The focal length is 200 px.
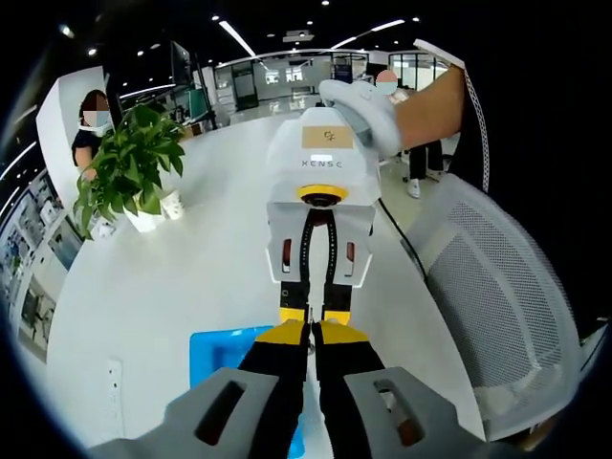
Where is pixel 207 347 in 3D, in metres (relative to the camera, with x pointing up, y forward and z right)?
(-0.161, 0.217, -0.141)

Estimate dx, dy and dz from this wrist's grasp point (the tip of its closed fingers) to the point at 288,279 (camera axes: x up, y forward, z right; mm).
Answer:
(20, 40, -21)

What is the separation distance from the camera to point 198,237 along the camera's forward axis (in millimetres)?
414

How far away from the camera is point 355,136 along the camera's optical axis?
9.5 centimetres

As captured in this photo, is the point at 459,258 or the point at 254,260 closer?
the point at 459,258

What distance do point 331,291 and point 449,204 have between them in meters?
0.268

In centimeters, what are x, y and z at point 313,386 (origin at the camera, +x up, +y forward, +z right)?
(-19.4, 19.6, 0.3)

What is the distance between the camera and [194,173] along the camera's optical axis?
69.9 cm

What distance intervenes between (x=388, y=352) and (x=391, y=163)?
228.6cm

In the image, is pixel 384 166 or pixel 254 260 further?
pixel 384 166

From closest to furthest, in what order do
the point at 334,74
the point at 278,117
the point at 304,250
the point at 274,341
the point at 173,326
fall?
1. the point at 274,341
2. the point at 304,250
3. the point at 173,326
4. the point at 278,117
5. the point at 334,74

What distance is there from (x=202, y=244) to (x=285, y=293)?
0.327m

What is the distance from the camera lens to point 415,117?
20.0cm

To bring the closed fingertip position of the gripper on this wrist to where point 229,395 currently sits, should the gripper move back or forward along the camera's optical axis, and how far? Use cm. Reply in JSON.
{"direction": "back", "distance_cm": 7.3}

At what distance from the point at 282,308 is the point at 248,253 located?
0.778ft

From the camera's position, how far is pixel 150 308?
278 millimetres

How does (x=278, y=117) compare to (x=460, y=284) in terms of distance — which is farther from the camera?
(x=278, y=117)

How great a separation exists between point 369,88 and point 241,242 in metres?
0.365

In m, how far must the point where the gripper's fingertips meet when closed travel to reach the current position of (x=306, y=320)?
0.040

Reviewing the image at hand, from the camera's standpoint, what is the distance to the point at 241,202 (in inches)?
19.69

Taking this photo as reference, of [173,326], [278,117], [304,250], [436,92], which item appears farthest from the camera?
[278,117]

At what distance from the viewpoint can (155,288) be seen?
12.31 inches

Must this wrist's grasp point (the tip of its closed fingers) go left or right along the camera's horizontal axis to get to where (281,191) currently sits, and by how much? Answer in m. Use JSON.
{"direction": "left", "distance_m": 0.020}

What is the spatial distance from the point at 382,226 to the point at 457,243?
16.1cm

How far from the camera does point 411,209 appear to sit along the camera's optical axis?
150.4 cm

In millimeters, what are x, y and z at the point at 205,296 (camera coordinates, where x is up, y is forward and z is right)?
(-115, 302, -182)

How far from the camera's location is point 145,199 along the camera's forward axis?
35.5 cm
